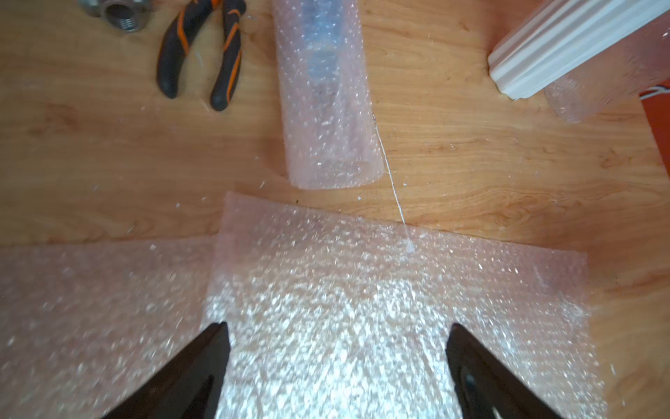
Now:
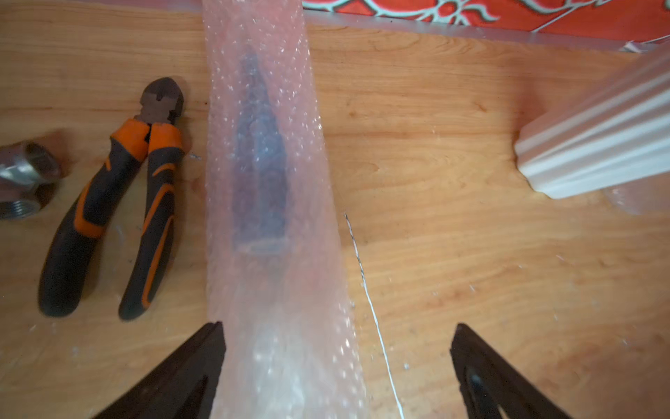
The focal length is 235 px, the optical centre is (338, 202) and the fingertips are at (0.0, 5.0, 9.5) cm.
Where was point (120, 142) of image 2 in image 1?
out of view
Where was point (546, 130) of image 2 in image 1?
[510, 39]
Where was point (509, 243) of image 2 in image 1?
[479, 123]
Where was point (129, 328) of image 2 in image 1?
[211, 121]
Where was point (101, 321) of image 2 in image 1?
[190, 113]
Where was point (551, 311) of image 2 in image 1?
[506, 171]
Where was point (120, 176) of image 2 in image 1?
[203, 12]
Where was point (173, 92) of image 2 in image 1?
out of view
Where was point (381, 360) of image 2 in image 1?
[387, 177]
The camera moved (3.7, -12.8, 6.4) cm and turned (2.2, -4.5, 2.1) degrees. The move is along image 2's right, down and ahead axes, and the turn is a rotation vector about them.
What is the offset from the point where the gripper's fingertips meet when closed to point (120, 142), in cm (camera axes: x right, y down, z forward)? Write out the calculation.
Same point in image 1: out of view, so can't triangulate
Estimated depth ≈ 15.8 cm
Right of the camera ≈ -14.8 cm
Down from the camera ≈ -3.8 cm
From the fingertips = (right, down, depth) - fingertips = (-14.8, -3.8, 15.8) - (0.0, 5.0, 9.5) = (-14.8, -8.8, 6.3) cm
Is that point where the fingertips would close? no
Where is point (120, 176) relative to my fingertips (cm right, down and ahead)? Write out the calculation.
Same point in image 1: (203, 12)
Lens distortion: small, but non-square pixels can throw off triangulation
Estimated depth ≈ 15.6 cm
Right of the camera ≈ -14.6 cm
Down from the camera ≈ -1.6 cm
From the fingertips = (right, down, depth) - fingertips = (-14.6, -1.6, 15.6) - (0.0, 5.0, 9.5) = (-14.6, -6.6, 6.1) cm
Is that point where the fingertips would close? no
